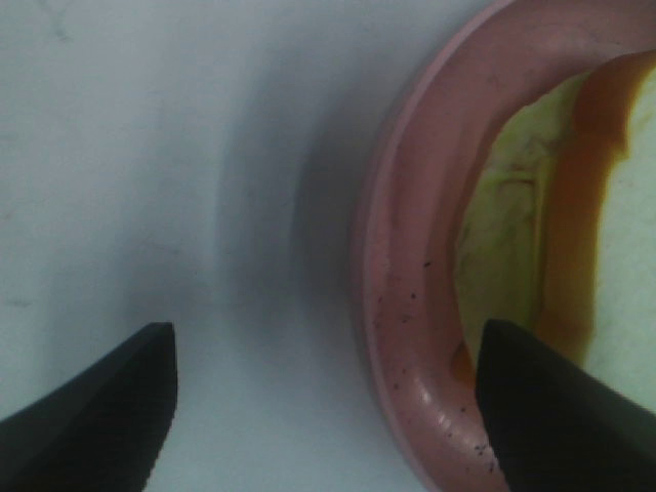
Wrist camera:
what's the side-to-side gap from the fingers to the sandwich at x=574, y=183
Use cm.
Right by 7.6 centimeters.
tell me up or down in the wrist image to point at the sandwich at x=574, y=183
Up.
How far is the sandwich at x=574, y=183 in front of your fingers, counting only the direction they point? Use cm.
4.9 centimeters.
